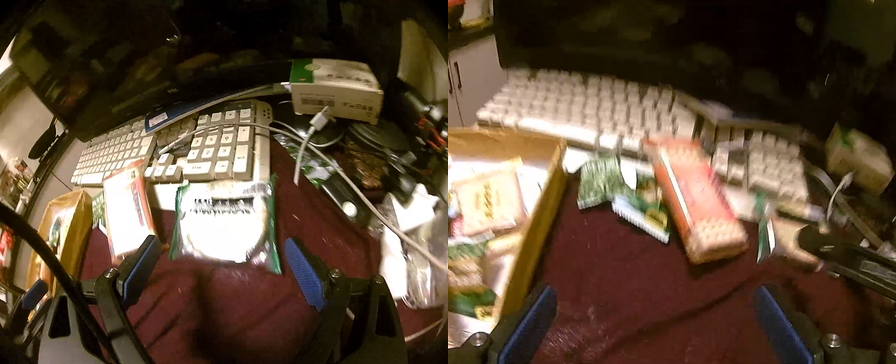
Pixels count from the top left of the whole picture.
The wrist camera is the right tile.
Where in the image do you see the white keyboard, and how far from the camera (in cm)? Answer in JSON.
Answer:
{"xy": [590, 111], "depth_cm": 29.0}

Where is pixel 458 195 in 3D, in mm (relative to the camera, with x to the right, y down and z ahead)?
(-179, 5, 165)

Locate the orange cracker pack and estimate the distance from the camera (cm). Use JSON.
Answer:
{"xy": [699, 206], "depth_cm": 19.6}

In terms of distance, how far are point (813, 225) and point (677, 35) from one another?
0.273 meters

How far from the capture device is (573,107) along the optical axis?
0.946ft

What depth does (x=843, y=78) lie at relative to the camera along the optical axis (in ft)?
0.915

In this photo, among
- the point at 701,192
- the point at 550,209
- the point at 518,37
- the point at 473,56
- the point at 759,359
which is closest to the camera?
the point at 759,359

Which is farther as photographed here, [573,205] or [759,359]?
[573,205]

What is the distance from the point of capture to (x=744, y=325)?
0.523 ft

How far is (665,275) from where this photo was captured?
0.182 m

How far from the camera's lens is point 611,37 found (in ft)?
0.989

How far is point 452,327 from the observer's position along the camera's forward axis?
0.098m

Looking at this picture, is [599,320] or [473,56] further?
[473,56]

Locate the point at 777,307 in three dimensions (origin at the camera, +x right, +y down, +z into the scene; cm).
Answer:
(4.1, 4.6, 8.5)

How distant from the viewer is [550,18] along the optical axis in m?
0.281

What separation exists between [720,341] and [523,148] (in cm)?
24.5

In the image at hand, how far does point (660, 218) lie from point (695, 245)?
0.040 meters

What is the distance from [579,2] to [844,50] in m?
0.346

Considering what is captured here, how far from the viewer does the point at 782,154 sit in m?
0.309
